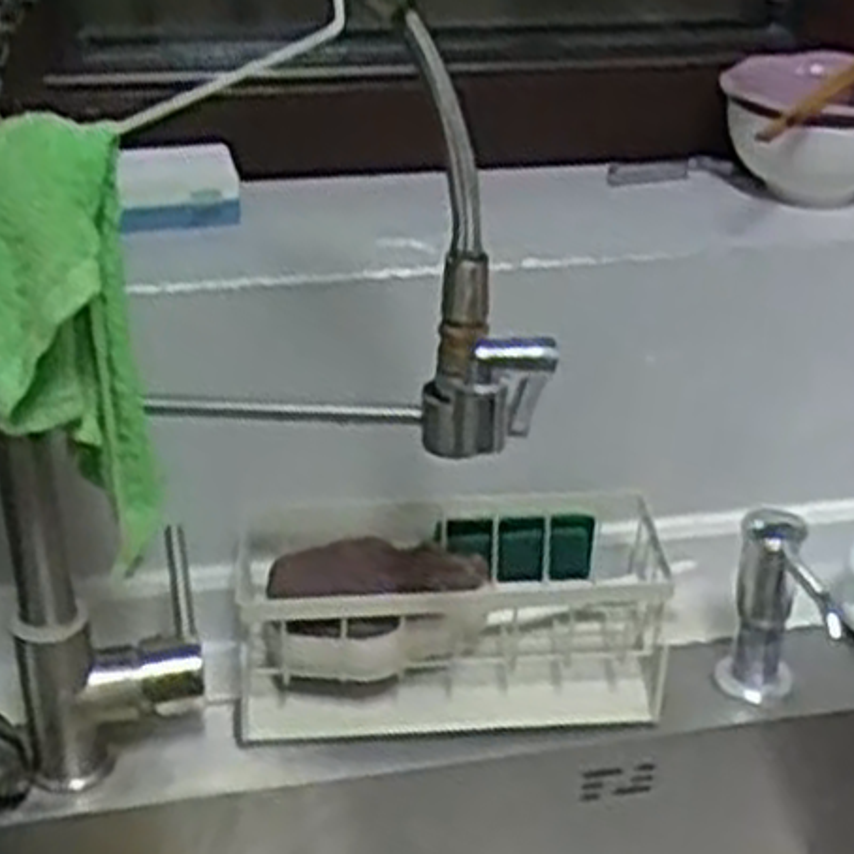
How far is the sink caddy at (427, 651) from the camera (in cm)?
85.9
